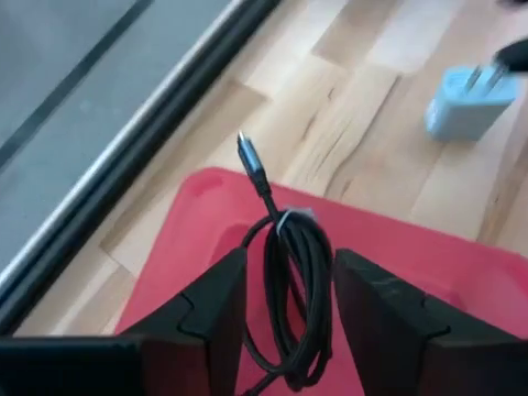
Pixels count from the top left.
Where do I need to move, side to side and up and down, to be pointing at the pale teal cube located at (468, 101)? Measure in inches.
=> right: 4.7, then up: 1.5
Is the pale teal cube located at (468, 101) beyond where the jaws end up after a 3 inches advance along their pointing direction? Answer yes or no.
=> Yes
